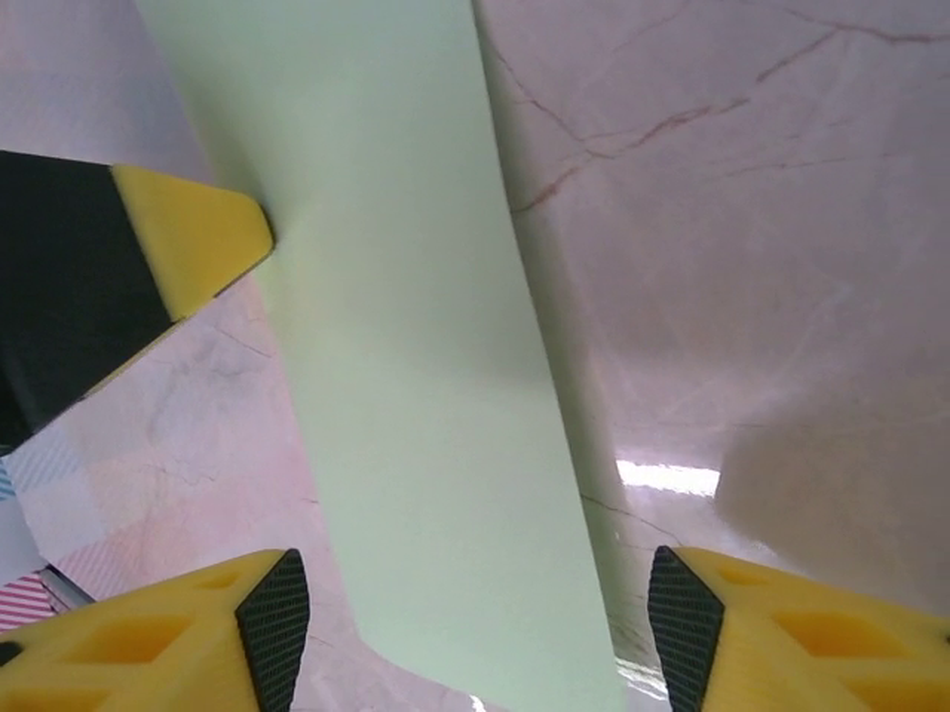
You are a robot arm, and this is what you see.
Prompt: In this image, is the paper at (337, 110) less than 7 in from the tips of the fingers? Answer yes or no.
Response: yes

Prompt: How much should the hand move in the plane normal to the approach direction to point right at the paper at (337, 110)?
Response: left 1.2 in, then up 2.6 in

